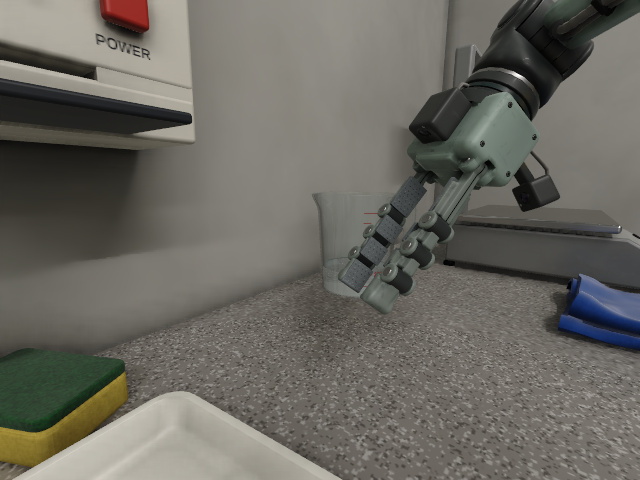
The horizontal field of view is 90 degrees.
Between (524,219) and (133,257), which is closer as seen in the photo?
(133,257)

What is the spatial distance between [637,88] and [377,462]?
3.287 feet

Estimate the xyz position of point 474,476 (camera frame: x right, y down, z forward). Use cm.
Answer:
(8.7, 13.4, 18.1)

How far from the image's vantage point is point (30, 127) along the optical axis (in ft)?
0.58

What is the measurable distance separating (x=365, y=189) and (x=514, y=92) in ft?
1.45

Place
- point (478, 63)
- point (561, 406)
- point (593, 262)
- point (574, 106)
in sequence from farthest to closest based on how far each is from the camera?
point (574, 106)
point (593, 262)
point (478, 63)
point (561, 406)

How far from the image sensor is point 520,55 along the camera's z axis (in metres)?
0.24

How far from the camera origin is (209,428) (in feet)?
0.64

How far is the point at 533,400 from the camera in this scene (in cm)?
24.5

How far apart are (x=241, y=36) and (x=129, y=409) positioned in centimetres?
40.5

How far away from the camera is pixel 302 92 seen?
48.9 cm

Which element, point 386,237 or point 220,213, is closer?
point 386,237

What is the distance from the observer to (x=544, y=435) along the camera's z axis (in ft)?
0.69

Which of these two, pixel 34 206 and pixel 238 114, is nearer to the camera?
pixel 34 206

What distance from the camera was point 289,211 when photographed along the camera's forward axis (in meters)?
0.50

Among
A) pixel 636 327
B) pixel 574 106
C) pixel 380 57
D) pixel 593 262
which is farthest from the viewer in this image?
pixel 574 106

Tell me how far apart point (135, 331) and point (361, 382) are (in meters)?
0.24

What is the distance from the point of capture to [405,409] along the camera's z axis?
0.23m

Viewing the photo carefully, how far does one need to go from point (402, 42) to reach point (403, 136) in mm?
206

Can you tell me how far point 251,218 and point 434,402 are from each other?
0.31 metres

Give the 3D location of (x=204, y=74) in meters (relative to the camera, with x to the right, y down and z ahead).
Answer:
(-0.129, -0.185, 0.359)

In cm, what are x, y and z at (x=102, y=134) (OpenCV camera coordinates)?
(-13.8, -6.7, 20.4)

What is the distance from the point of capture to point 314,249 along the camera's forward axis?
561 mm
